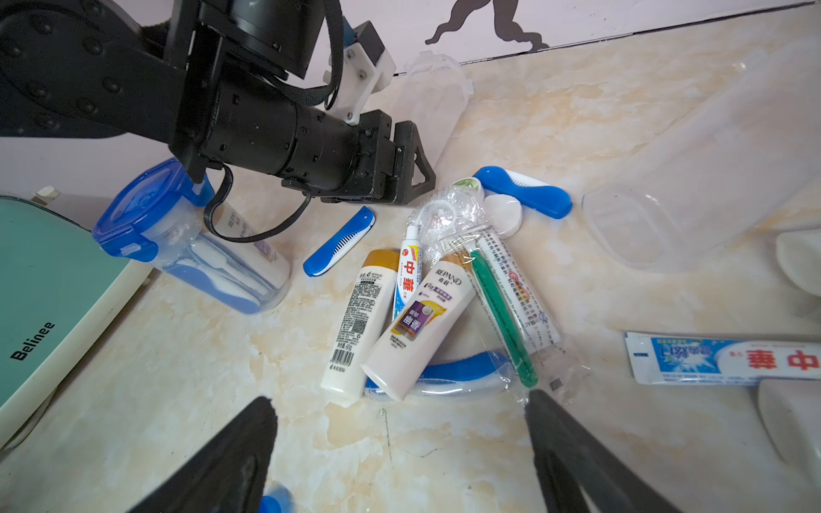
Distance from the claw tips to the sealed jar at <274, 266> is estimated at 0.256 m.
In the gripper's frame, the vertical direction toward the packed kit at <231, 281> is down.
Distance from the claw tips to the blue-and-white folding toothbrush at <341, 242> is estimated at 0.246 m.
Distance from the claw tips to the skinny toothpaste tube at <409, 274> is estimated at 0.159 m.
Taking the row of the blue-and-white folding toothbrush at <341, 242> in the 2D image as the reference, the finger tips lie below it.
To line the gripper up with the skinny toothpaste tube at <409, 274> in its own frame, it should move 0.006 m right and 0.044 m down.
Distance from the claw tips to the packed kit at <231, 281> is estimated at 0.243 m.
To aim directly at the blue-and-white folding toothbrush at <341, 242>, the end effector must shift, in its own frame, down.
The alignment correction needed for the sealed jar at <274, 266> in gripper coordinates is 0.137 m left and 0.068 m down.
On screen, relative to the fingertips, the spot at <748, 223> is higher.
